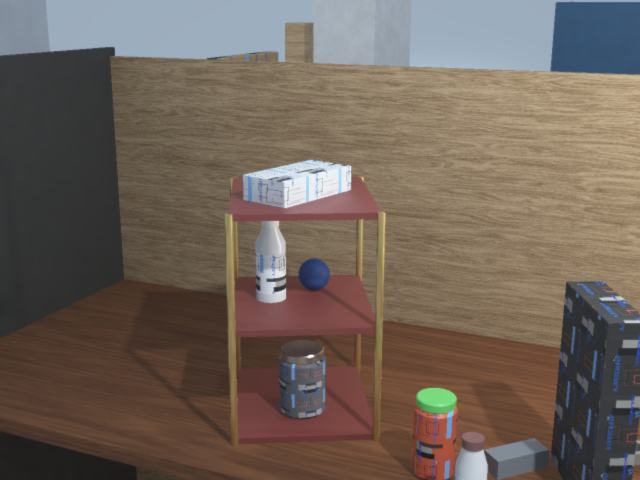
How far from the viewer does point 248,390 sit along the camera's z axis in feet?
5.02

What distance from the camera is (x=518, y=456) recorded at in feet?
4.18

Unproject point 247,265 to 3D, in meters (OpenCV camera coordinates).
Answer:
(-0.173, 0.061, 2.006)

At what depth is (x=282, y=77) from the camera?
72.70 inches

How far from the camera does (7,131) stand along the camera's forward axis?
1.74 m

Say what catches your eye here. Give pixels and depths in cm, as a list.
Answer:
- bottle (471, 458): 111.5 cm
- box (296, 183): 130.9 cm

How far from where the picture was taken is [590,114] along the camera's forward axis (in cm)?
160.8

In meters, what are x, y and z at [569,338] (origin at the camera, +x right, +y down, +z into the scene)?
(0.365, 0.144, 1.233)

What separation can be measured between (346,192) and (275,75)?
1.788 ft

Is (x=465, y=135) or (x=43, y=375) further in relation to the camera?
(x=465, y=135)

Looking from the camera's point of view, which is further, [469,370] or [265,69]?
[265,69]

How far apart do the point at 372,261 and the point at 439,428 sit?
2.238 ft

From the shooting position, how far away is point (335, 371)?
1.61 m

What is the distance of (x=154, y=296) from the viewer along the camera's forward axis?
204.1 cm

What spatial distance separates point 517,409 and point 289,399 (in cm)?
40.7

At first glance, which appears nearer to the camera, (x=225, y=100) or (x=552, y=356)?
(x=552, y=356)

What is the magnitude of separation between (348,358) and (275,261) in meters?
0.37

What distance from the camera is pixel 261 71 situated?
1.86 metres
